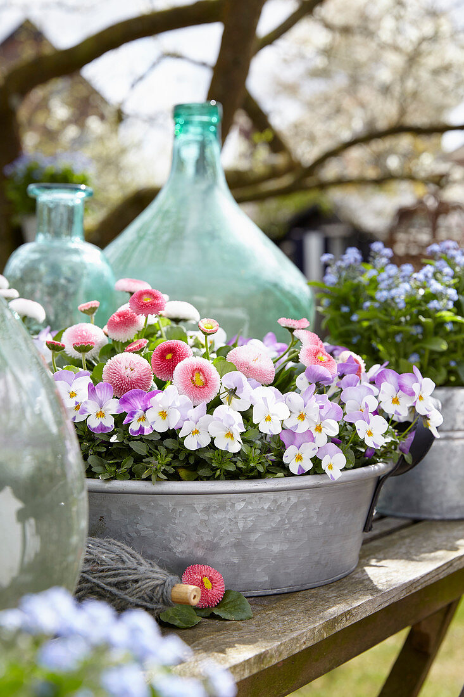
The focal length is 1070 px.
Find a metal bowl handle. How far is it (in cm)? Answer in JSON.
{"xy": [403, 466], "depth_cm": 122.4}
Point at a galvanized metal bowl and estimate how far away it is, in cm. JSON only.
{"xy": [244, 525], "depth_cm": 107.8}
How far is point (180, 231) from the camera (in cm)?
152.8
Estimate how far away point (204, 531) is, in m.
1.073
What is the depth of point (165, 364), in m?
1.106
